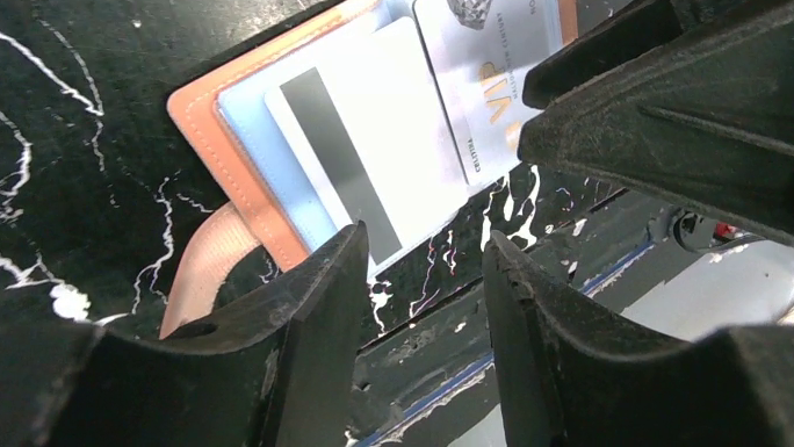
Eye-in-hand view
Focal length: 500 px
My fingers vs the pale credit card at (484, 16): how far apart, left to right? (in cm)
right 2.2 cm

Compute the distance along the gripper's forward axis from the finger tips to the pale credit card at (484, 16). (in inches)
3.1 in

